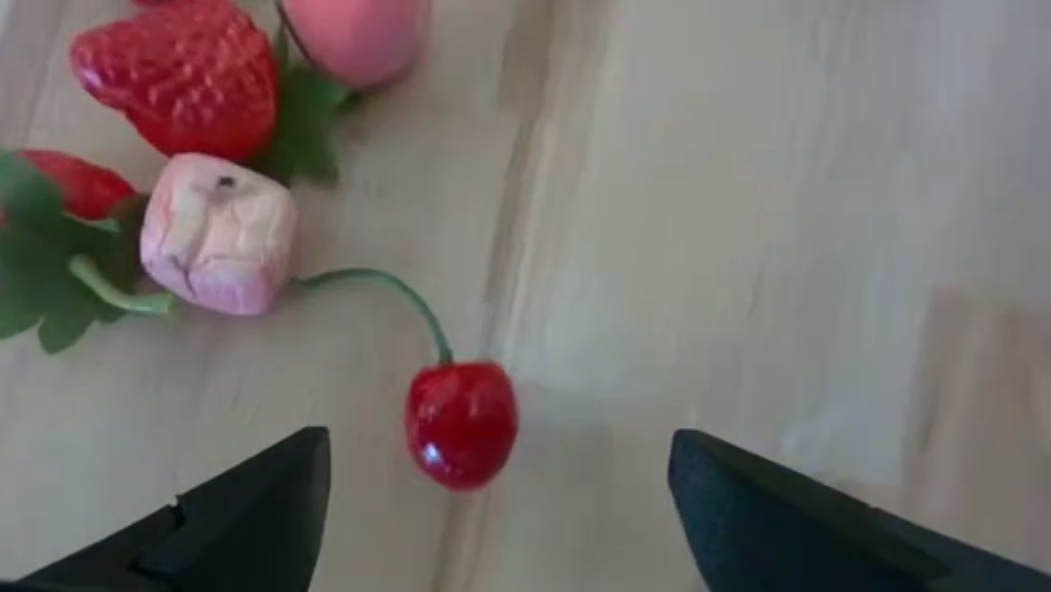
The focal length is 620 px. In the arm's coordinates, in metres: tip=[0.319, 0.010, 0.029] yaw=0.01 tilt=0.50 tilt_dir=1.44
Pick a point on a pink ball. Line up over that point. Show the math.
Pink ball: at (358, 35)
Where the gripper would land: (498, 454)
Gap right in the picture: about -0.026 m
Gap up in the picture: about 0.078 m
Picture right, in the arm's axes = (cos(yaw), sin(yaw)) = (cos(0.01), sin(0.01)) = (1.000, 0.010)
Picture up, in the arm's axes = (-sin(yaw), cos(yaw)) = (-0.010, 1.000)
Move = gap right * picture right + gap up * picture up = -0.026 * (1.000, 0.010) + 0.078 * (-0.010, 1.000) = (-0.027, 0.078) m
New position = tip + move = (0.319, 0.010) + (-0.027, 0.078) = (0.292, 0.088) m
Distance to move = sqrt((-0.027)^2 + 0.078^2) = 0.083 m
Lined up already (within 0.02 m)? 0.083 >= 0.02, so no
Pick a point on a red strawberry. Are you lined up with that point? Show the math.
Red strawberry: at (178, 65)
Where the gripper would land: (498, 454)
Gap right in the picture: about -0.057 m
Gap up in the picture: about 0.069 m
Picture right, in the arm's axes = (cos(yaw), sin(yaw)) = (cos(0.01), sin(0.01)) = (1.000, 0.010)
Picture up, in the arm's axes = (-sin(yaw), cos(yaw)) = (-0.010, 1.000)
Move = gap right * picture right + gap up * picture up = -0.057 * (1.000, 0.010) + 0.069 * (-0.010, 1.000) = (-0.058, 0.068) m
New position = tip + move = (0.319, 0.010) + (-0.058, 0.068) = (0.261, 0.078) m
Distance to move = sqrt((-0.058)^2 + 0.068^2) = 0.089 m
Lined up (within 0.02 m)? 0.089 >= 0.02, so no
